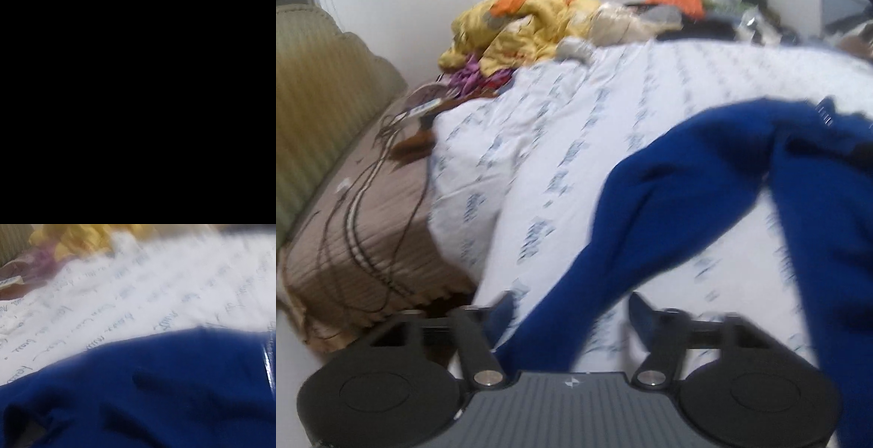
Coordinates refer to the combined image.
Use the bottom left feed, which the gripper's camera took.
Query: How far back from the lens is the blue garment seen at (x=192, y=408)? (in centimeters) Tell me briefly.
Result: The distance from the camera to the blue garment seen at (x=192, y=408) is 20.4 cm.
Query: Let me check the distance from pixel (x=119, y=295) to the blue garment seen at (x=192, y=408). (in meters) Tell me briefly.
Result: Between pixel (x=119, y=295) and the blue garment seen at (x=192, y=408), the distance is 0.317 m.
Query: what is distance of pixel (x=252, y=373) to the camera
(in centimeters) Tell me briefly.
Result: Looking through the camera, pixel (x=252, y=373) is about 22.7 cm away.
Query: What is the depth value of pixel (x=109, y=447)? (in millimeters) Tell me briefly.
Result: From the lens, pixel (x=109, y=447) is about 207 mm away.
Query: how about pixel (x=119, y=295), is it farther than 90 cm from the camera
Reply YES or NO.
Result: NO
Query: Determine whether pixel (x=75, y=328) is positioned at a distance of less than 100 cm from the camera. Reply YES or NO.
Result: YES
